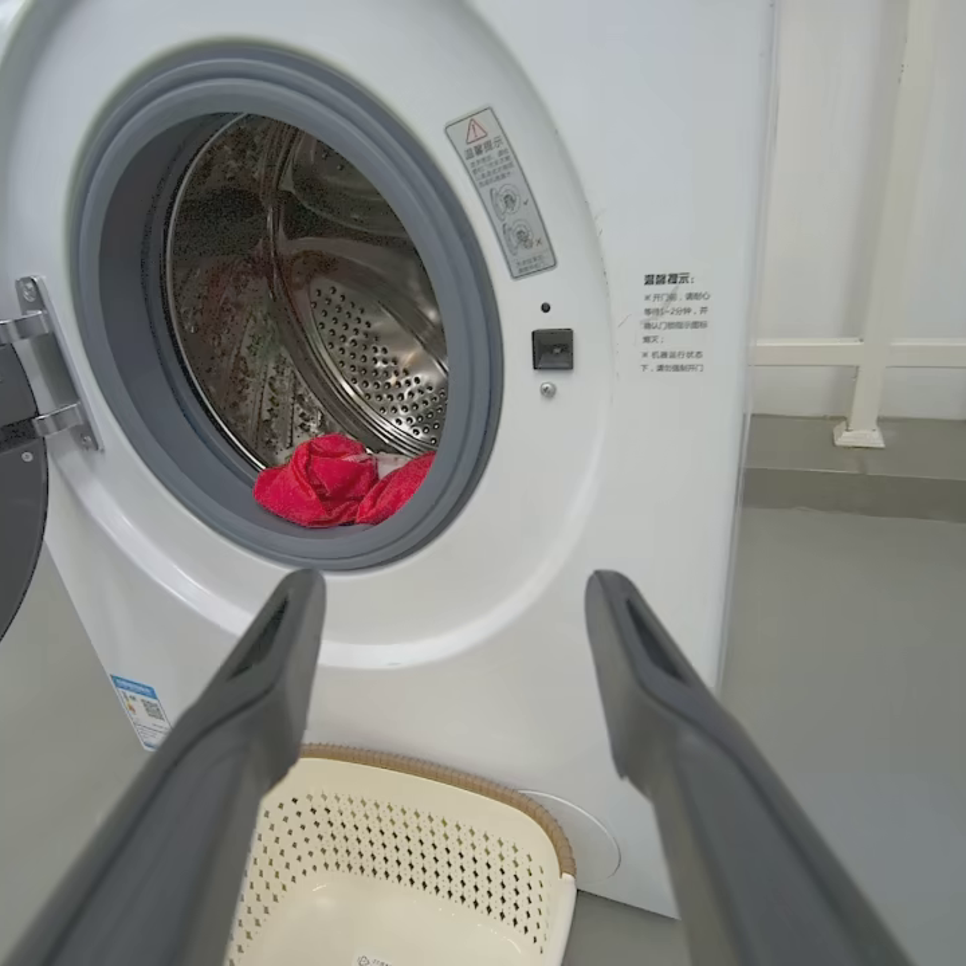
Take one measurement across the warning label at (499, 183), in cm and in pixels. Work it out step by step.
Physical span ≈ 8.2 cm
Endpoints: (468, 116), (540, 273)
Apparent span = √((540 - 468)² + (273 - 116)²) = 173 px
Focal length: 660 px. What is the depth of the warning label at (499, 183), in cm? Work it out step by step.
Distance = focal length · physical span / apparent span = 660 · 8.2 / 173 = 31.3 cm
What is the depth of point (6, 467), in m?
0.477
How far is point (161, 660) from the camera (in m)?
0.608
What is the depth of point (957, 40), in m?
0.802
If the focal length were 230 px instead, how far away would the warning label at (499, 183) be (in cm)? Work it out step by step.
Distance = focal length · physical span / apparent span = 230 · 8.2 / 173 = 10.9 cm
